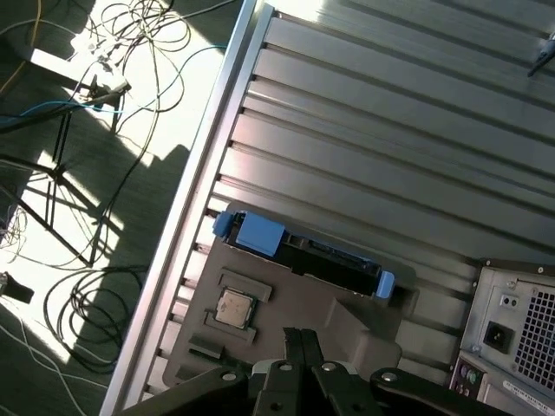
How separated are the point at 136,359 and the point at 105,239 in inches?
37.46

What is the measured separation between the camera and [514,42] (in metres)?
0.395

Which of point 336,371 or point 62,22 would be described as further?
point 62,22

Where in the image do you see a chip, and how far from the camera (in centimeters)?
(232, 307), 35.0 centimeters

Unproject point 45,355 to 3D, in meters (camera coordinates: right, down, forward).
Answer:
(-0.811, 0.501, 1.185)

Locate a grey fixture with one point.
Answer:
[303,303]

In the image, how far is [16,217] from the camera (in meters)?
1.195

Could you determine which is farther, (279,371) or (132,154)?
(132,154)

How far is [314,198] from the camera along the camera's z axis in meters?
0.378

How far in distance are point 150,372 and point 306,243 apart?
0.860 feet

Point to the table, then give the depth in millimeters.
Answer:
(390, 130), 385 millimeters

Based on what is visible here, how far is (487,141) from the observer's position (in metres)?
0.386

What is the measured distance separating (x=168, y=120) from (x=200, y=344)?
1.042 metres

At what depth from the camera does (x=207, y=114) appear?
1.243 ft

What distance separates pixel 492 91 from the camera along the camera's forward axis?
15.36 inches

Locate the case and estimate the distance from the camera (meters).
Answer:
[512,339], 0.317 meters

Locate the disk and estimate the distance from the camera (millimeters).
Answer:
(303,256), 220 millimeters

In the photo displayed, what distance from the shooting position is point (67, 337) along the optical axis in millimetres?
1187

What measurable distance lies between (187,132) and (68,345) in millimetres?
858

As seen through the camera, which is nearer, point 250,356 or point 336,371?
point 336,371

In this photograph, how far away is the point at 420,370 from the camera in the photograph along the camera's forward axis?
37.0 centimetres

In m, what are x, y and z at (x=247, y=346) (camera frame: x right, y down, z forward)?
(-0.031, 0.140, 0.357)
